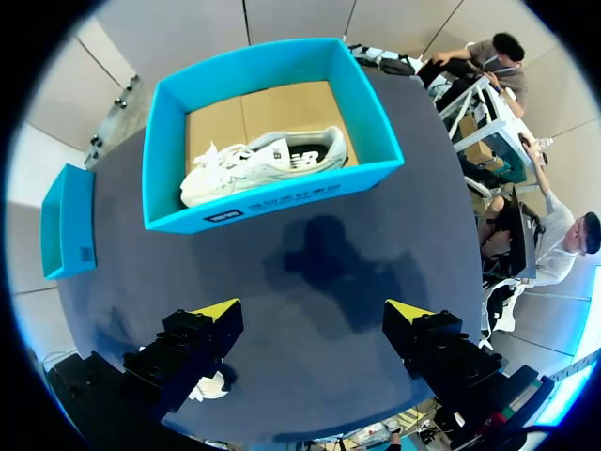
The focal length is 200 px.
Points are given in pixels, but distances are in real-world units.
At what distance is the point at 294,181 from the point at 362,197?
7.65 inches

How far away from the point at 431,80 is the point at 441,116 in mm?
647

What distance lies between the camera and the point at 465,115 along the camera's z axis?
2.819 feet

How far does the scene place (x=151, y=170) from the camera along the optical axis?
219 millimetres

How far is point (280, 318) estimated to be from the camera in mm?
349

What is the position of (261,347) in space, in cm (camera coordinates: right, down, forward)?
(-10.5, 23.4, 34.1)

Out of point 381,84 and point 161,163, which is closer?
point 161,163

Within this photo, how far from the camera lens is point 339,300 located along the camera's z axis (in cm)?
36.1

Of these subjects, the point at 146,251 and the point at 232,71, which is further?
the point at 146,251

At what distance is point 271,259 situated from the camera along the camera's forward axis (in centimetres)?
35.4

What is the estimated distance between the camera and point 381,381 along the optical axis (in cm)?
35.9

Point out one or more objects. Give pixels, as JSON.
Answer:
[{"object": "shoebox", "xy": [273, 201]}]

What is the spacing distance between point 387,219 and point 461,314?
1.163 ft

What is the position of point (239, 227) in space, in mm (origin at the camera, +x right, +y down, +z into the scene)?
(-137, -6, 351)

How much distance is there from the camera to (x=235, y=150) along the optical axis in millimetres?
262

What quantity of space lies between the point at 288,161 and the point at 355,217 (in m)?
0.177

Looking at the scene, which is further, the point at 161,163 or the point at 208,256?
the point at 208,256

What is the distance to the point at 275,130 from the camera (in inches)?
14.24
